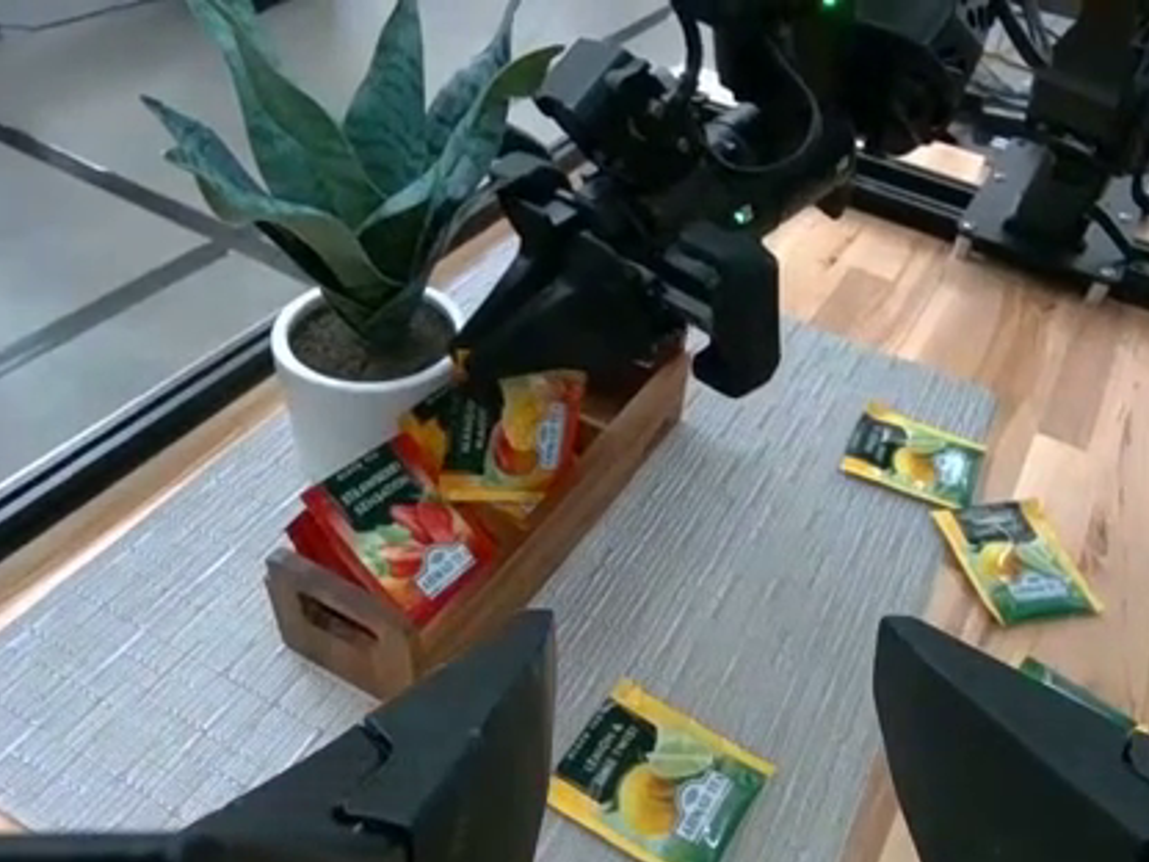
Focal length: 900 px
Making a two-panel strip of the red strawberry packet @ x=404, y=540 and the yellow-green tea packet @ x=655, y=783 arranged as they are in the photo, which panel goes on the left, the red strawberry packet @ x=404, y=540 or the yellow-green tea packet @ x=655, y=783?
the red strawberry packet
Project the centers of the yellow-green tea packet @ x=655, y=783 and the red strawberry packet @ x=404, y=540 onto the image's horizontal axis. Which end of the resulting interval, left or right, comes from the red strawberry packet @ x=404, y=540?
left
